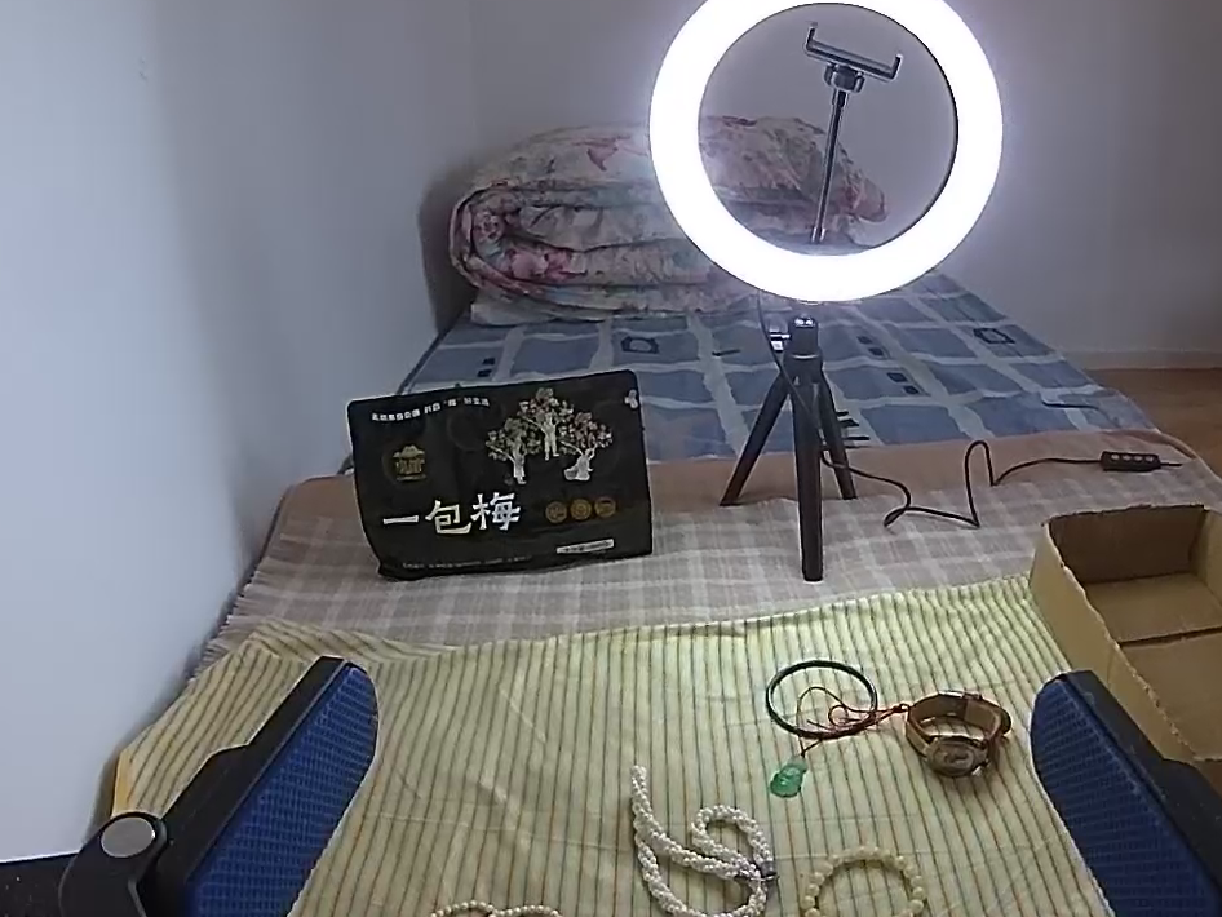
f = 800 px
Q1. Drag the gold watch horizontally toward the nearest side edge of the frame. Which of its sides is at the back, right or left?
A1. Left

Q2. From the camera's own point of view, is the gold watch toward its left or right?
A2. Right

